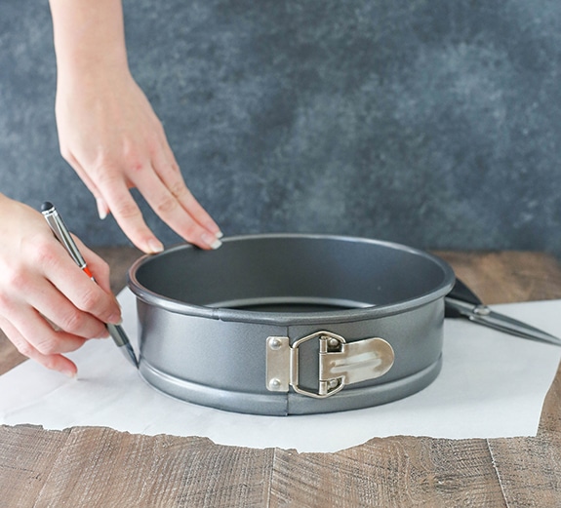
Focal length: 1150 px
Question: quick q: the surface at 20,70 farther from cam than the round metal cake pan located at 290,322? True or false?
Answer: true

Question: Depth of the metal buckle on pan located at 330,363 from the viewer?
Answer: approx. 793 millimeters

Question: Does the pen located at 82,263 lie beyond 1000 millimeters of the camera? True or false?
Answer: false

